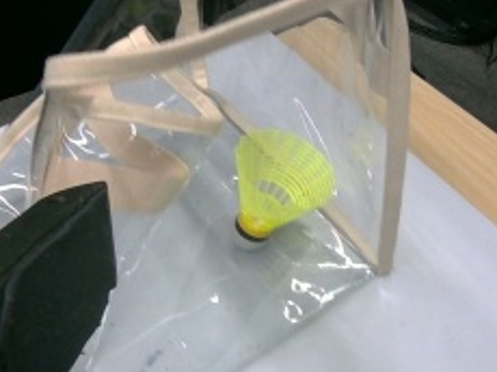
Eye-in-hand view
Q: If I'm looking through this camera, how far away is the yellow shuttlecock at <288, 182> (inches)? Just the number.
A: 12
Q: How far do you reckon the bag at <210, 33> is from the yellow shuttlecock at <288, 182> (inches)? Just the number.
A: 6
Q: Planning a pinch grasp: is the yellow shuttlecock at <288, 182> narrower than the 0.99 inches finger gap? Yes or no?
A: no
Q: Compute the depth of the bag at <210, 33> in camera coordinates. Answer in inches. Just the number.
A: 6
